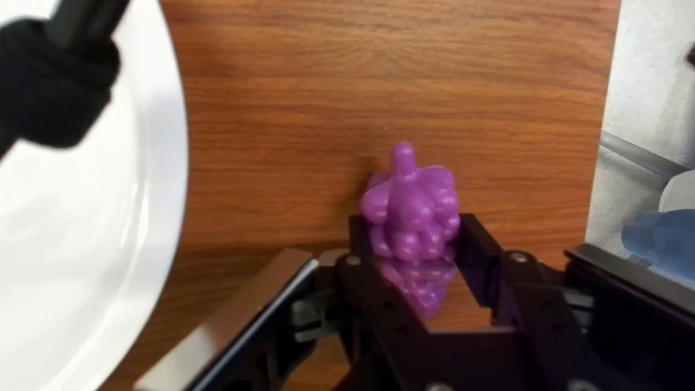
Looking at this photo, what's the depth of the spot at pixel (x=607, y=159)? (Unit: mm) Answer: Somewhere near 984 mm.
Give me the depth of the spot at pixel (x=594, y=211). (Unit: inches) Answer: Roughly 40.1 in from the viewpoint.
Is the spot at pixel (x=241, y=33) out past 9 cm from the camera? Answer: Yep.
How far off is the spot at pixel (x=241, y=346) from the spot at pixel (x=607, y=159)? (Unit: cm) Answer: It comes to 112.0 cm.
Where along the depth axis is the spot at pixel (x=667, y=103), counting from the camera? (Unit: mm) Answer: 1021 mm, roughly.
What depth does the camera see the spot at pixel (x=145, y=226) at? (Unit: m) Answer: It's roughly 0.111 m from the lens.
